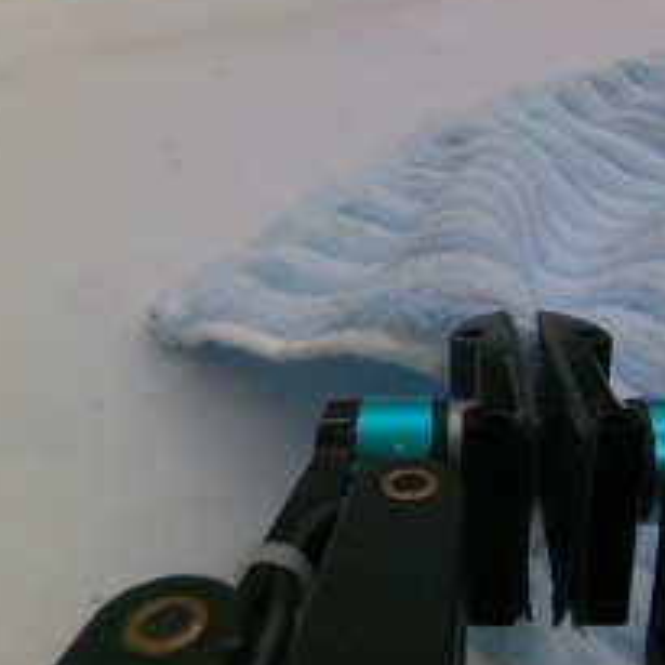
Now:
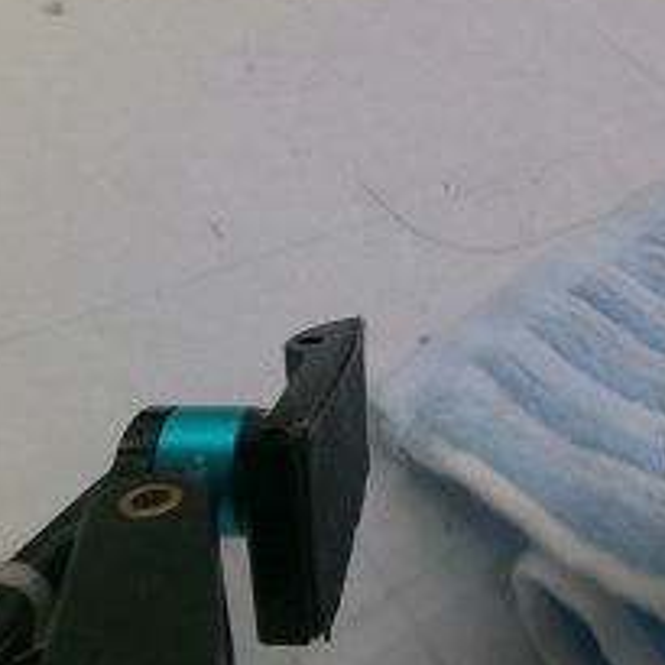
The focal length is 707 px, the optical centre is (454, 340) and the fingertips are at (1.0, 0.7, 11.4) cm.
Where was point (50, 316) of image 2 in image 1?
out of view
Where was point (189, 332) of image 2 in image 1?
[132, 441]
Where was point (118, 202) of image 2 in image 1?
[53, 319]
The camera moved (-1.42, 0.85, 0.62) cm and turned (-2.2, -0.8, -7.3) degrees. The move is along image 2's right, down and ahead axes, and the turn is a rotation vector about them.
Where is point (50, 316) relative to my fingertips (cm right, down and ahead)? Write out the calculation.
Match in image 1: out of view, so can't triangulate
Estimated depth ≈ 14.2 cm
Right of the camera = (x - centre x) × depth / focal length = (50 - 454) × 14.2 / 707 = -8.1 cm
Down from the camera = (y - centre y) × depth / focal length = (316 - 340) × 14.2 / 707 = -0.5 cm
From the fingertips = (right, down, depth) - fingertips = (-8.1, -0.5, 14.2) - (1.0, 0.7, 11.4) = (-9.1, -1.2, 2.8) cm
Is that point where the fingertips would close? no
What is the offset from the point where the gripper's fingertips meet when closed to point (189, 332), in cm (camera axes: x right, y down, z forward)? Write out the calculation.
Match in image 1: (132, 441)
Lens distortion: small
With the camera's turn undone = (132, 441) rotated by (2.2, 0.8, 7.3) degrees = (137, 372)
Disparity in x = 137 - 189 = -52 px
Pixels from centre = 137 - 454 = -317 px
Depth = (focal length × move right - pixels from centre × move ahead) / disparity = (707 × (-1.42) - (-317) × 0.62) / (-52) = (-1003.94 - (-196.54)) / (-52) = -807.4 / (-52) = 15.5 cm
Right of the camera = (x - centre x) × depth / focal length = (189 - 454) × 15.5 / 707 = -5.8 cm
Down from the camera = (y - centre y) × depth / focal length = (332 - 340) × 15.5 / 707 = -0.2 cm
From the fingertips = (right, down, depth) - fingertips = (-5.8, -0.2, 15.5) - (1.0, 0.7, 11.4) = (-6.8, -0.9, 4.1) cm
Is that point where the fingertips would close? no
